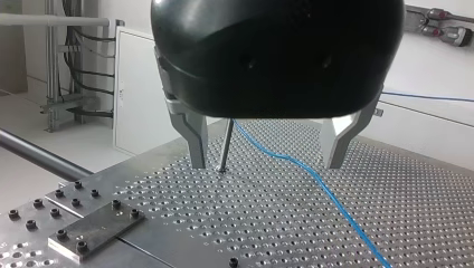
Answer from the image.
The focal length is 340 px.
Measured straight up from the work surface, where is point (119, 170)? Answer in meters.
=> 0.000 meters
